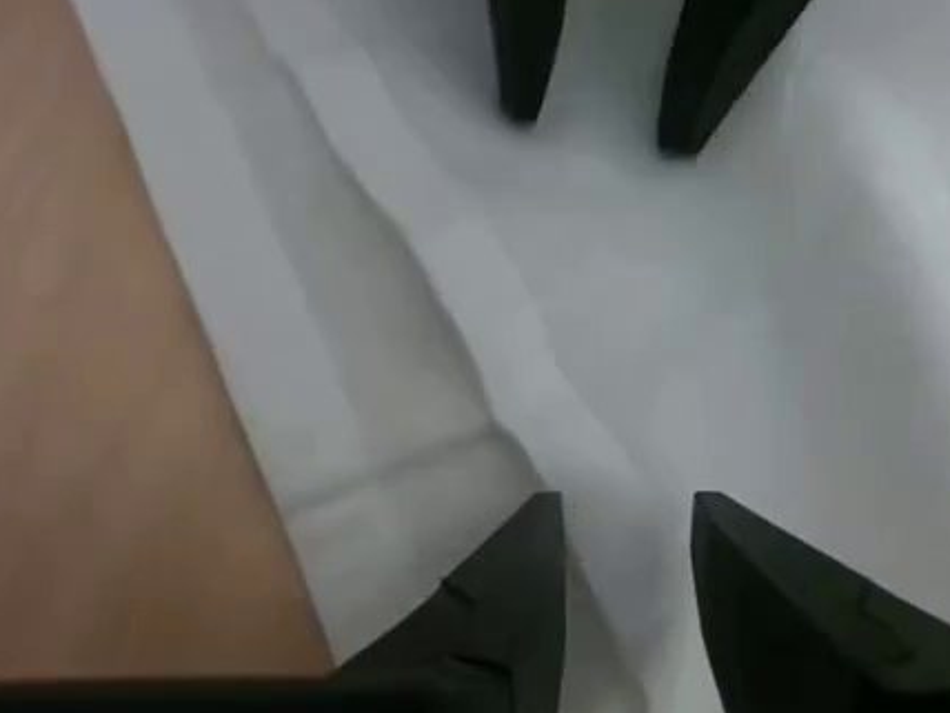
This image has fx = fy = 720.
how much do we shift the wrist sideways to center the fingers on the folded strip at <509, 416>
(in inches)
0.7 inches left
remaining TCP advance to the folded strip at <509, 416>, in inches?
0.4 inches
